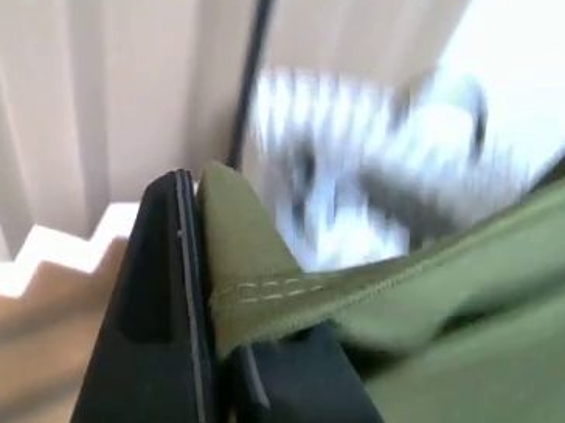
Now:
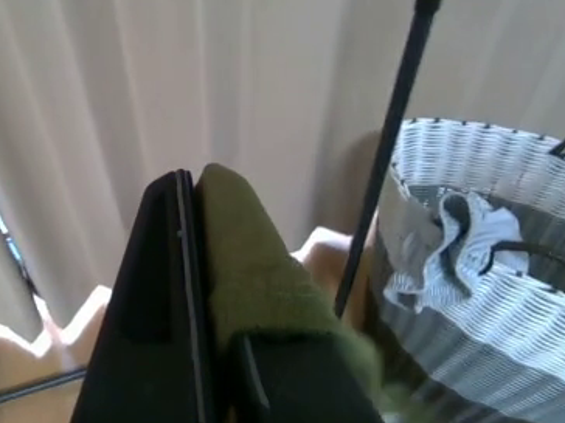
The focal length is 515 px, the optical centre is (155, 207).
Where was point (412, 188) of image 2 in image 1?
[273, 152]
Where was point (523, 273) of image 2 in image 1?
[364, 217]
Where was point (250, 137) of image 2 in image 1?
[119, 100]
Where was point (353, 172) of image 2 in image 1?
[221, 140]
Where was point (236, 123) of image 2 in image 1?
[104, 84]
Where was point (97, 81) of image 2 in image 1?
out of view
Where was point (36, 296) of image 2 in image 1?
out of view
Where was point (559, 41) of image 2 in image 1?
[395, 21]
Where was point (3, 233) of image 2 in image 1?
out of view
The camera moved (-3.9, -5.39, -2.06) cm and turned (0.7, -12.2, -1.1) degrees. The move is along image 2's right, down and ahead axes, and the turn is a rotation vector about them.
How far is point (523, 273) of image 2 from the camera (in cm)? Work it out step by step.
Same point in image 1: (364, 217)
Lens distortion: too large to triangulate
Depth ≈ 62.2 cm
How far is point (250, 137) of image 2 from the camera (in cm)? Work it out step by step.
Same point in image 1: (119, 100)
Lens distortion: small
With the camera's turn undone = (119, 100) rotated by (-0.7, 12.2, 1.1) degrees = (231, 106)
Shift in y = 106 − 137 = -31 px
Pixels from centre = 106 − 207 = -101 px
Depth = (focal length × move down − pixels from centre × move ahead) ÷ shift = (515 × (-5.39) − (-101) × (-2.06)) ÷ (-31) = (-2775.85 − 208.06) ÷ (-31) = -2983.91 ÷ (-31) = 96.3 cm
